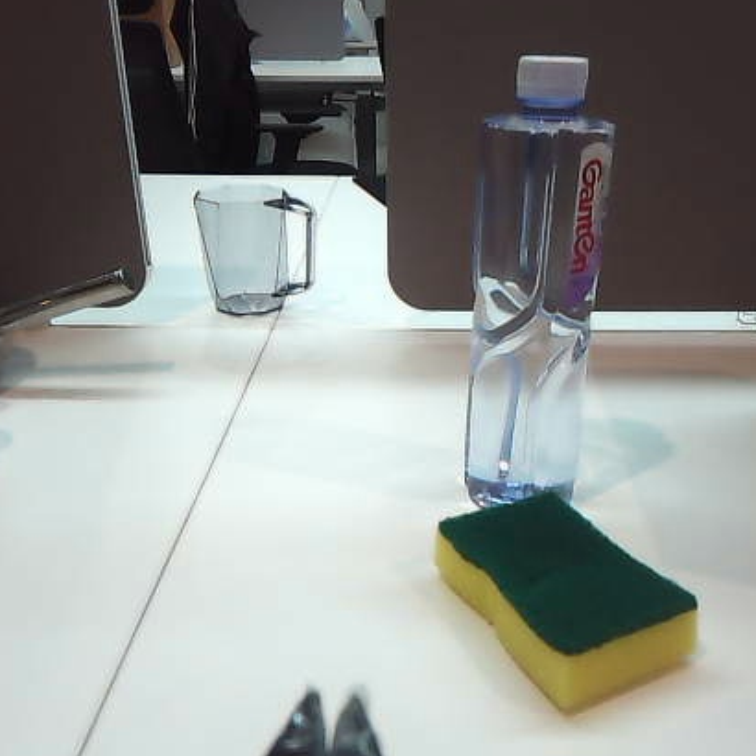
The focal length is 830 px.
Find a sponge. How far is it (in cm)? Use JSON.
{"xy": [567, 596], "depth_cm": 35.0}
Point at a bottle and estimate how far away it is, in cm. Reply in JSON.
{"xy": [539, 279], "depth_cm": 40.1}
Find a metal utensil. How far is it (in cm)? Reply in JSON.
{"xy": [11, 316], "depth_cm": 59.5}
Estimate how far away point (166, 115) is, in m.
2.060
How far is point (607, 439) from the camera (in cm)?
54.1
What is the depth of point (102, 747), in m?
0.314
